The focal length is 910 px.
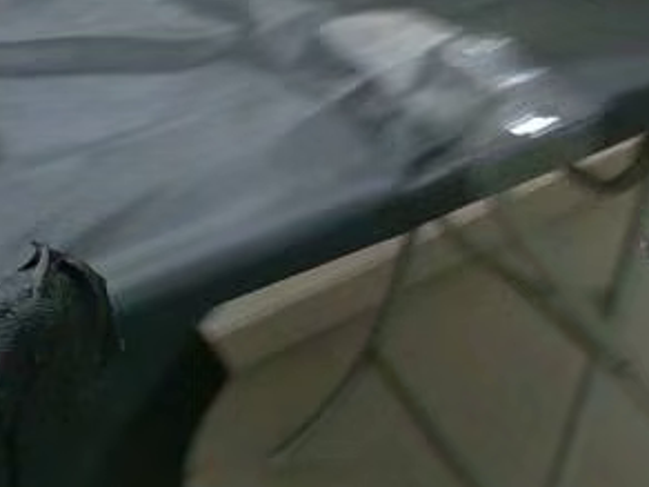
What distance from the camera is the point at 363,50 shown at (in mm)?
473

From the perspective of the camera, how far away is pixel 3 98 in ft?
1.717

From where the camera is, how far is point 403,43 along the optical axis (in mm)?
469

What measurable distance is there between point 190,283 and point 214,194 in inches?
2.16

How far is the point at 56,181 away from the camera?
0.410m

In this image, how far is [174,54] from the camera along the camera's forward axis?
1.724 feet

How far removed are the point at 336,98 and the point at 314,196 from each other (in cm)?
9.2

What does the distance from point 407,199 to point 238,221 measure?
65mm

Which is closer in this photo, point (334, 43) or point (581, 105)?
point (581, 105)

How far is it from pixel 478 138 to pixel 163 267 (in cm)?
13.4

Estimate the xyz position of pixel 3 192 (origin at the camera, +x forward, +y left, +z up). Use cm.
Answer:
(41.3, 14.5, 2.3)

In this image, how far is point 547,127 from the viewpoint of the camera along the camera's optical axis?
0.361 m

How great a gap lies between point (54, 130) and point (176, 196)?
0.126 m

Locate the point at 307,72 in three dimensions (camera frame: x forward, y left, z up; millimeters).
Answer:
(461, 8, 87)

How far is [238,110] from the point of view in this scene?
439mm

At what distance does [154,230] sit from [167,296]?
3.9 centimetres

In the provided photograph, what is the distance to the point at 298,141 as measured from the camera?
39.6cm

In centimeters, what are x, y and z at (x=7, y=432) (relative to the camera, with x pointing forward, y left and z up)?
(7.8, 2.7, -1.6)

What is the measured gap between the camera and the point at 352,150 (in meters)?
0.377
